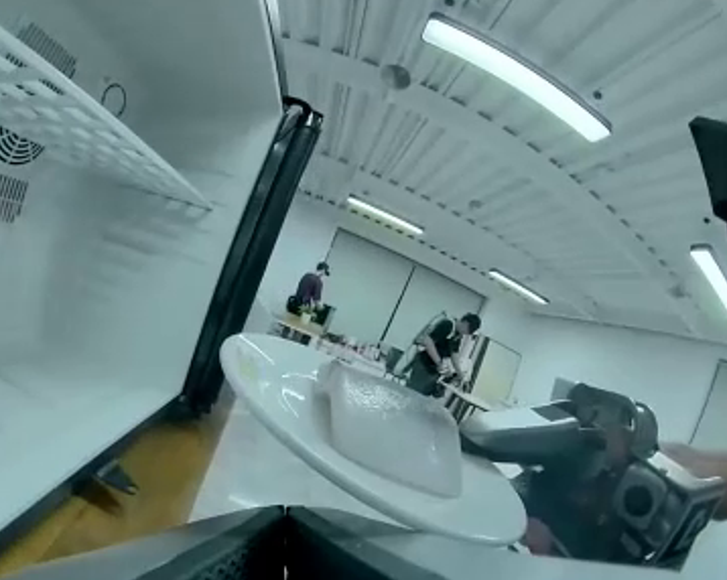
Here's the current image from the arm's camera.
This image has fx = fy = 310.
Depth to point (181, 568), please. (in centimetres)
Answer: 4.3cm
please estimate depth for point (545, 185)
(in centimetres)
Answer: 395.0cm
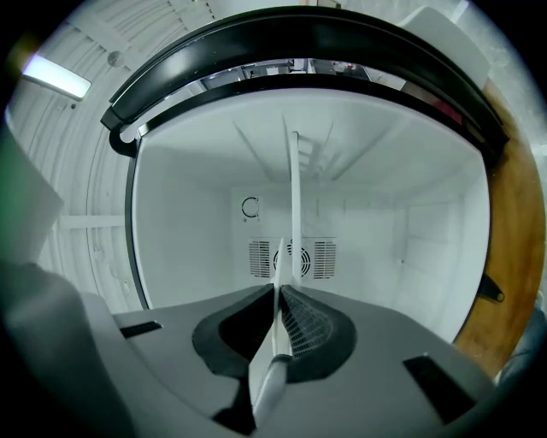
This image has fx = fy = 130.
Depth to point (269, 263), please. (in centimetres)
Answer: 31.7cm
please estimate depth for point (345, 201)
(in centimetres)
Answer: 28.3cm
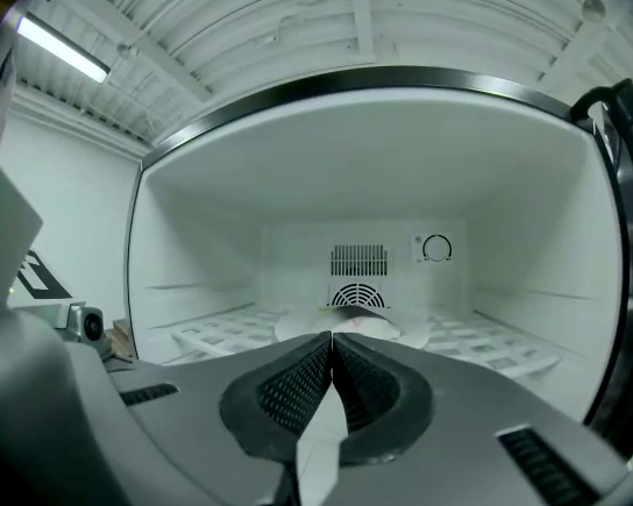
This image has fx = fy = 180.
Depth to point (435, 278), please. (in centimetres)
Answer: 25.4cm
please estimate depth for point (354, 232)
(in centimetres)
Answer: 29.6cm
